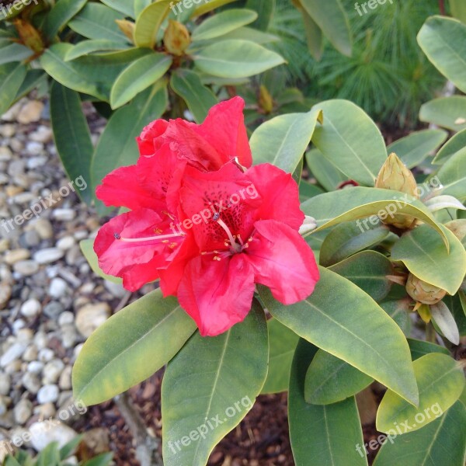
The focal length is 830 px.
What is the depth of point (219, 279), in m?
0.404
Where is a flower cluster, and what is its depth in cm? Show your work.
Location: (196, 234)
Endpoints: (138, 144), (294, 302)
Apparent size = sqrt((294 - 138)^2 + (302 - 144)^2) = 222 px
Physical size ≈ 10.7 cm
Distance = focal length * physical size / apparent size = 830 * 10.7 / 222 = 40.0 cm
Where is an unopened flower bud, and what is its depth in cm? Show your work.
Location: (400, 184)
Endpoints: (392, 152), (405, 229)
Apparent size = sqrt((405 - 392)^2 + (229 - 152)^2) = 78 px
Physical size ≈ 4.1 cm
Distance = focal length * physical size / apparent size = 830 * 4.1 / 78 = 43.6 cm
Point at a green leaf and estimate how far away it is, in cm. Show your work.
Location: (348, 332)
Endpoints: (261, 286), (416, 388)
Apparent size = sqrt((416 - 261)^2 + (388 - 286)^2) = 186 px
Physical size ≈ 9.0 cm
Distance = focal length * physical size / apparent size = 830 * 9.0 / 186 = 40.2 cm
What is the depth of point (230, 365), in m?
0.427
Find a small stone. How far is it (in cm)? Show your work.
Location: (50, 435)
Endpoints: (31, 436), (76, 433)
Apparent size = sqrt((76 - 31)^2 + (436 - 433)^2) = 45 px
Physical size ≈ 3.8 cm
Distance = focal length * physical size / apparent size = 830 * 3.8 / 45 = 70.1 cm
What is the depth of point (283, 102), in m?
0.808
